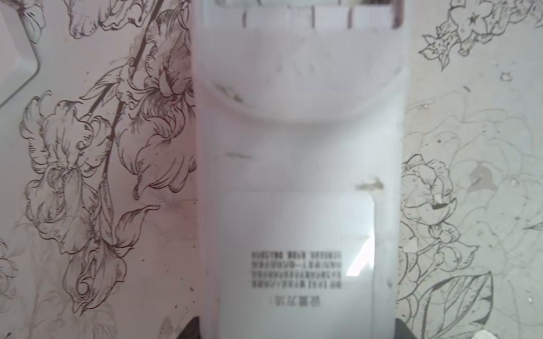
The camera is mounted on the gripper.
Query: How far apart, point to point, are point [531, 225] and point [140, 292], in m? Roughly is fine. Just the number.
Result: 0.22
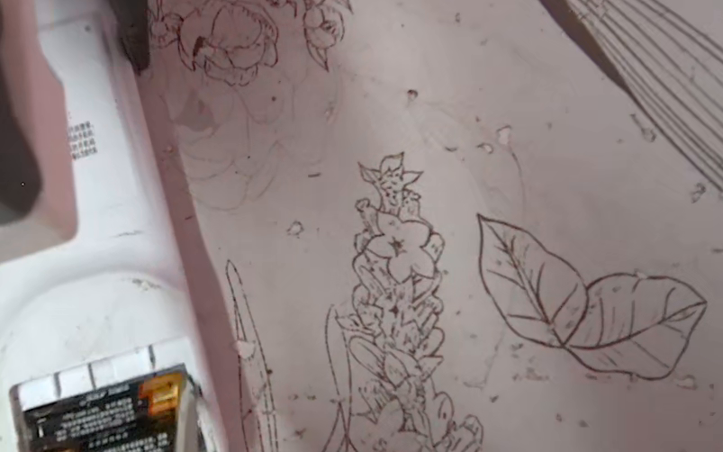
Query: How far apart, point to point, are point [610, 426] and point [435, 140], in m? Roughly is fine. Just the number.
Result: 0.09
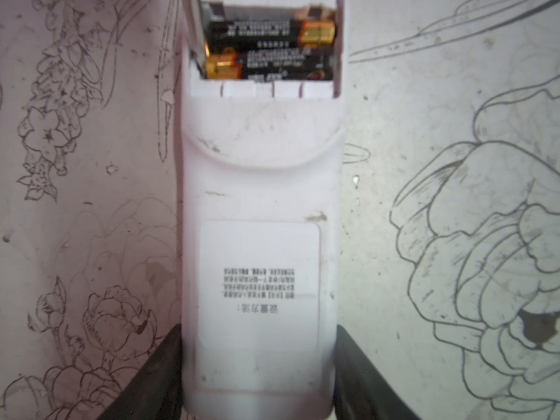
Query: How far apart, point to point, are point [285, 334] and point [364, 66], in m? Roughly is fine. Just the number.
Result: 0.10
